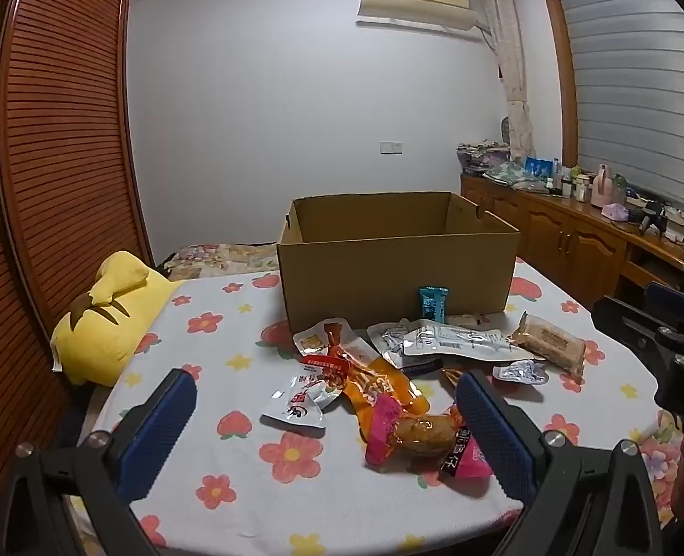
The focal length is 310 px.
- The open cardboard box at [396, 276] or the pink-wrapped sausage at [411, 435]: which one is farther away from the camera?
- The open cardboard box
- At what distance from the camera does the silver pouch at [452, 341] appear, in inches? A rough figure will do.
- Around 13 in
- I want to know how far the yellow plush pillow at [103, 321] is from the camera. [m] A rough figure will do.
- Around 0.50 m
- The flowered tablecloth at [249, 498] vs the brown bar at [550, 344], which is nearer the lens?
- The flowered tablecloth
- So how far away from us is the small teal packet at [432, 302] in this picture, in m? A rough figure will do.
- Around 0.36 m
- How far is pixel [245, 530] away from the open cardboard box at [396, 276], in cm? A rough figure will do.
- Around 30 cm
